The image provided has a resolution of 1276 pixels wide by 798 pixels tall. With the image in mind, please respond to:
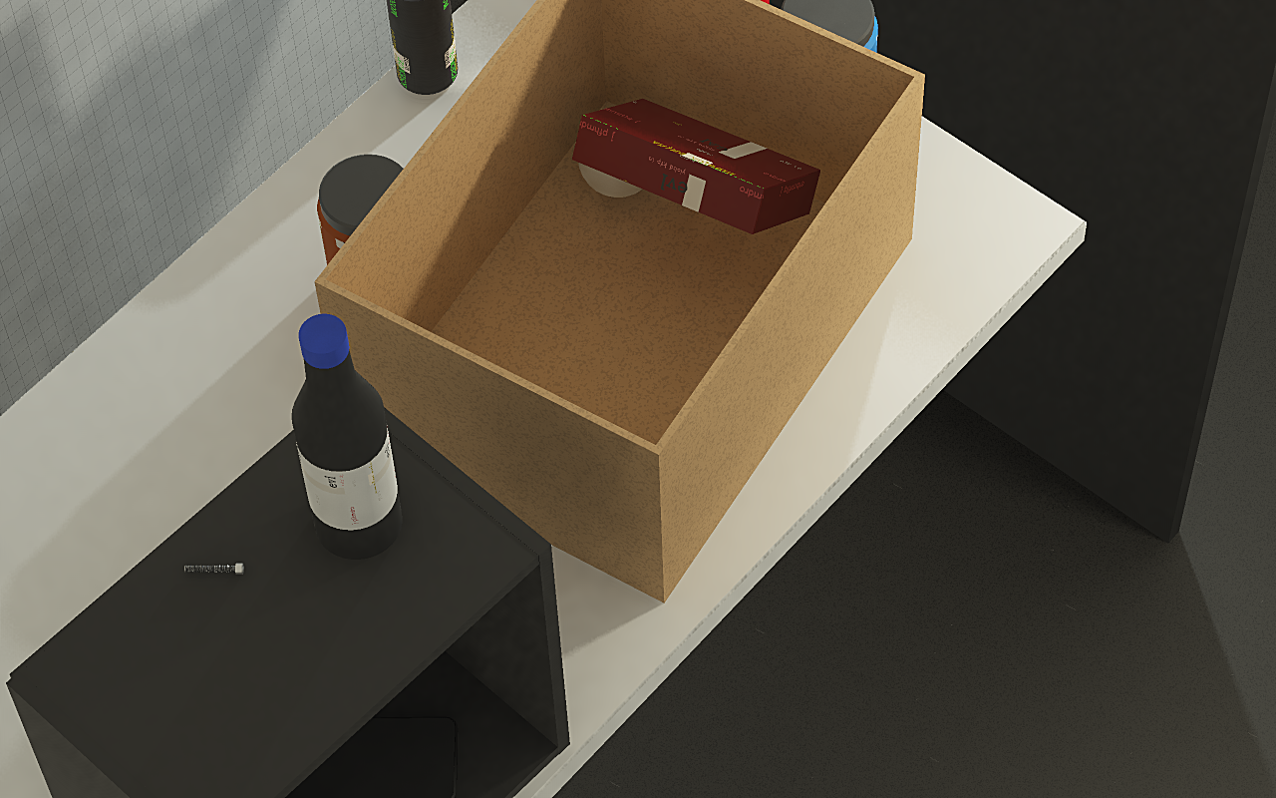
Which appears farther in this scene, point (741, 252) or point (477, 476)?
point (741, 252)

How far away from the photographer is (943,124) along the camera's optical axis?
129.75 inches

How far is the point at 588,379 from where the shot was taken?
2.64 meters

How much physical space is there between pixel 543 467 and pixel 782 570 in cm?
112.4

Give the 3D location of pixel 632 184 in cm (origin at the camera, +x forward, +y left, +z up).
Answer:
(258.7, 0.4, 17.0)

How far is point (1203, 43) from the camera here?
290.7 centimetres

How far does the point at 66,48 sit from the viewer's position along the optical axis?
9.578 ft

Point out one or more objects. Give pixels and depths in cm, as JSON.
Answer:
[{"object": "bottle", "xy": [344, 447], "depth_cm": 209.3}, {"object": "bolt", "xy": [216, 569], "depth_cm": 220.4}]

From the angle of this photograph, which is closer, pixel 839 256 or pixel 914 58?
pixel 839 256

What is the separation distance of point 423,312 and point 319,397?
573mm

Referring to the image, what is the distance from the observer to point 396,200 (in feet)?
8.17

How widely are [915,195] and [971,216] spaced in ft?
0.17

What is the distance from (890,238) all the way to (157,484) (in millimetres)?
623

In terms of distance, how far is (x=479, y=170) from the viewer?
261.0cm

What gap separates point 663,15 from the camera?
2648 mm

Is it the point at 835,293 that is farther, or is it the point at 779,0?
the point at 779,0

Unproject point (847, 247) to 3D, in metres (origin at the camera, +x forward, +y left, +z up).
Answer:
(2.549, -0.164, 0.118)

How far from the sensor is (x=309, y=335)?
6.668ft
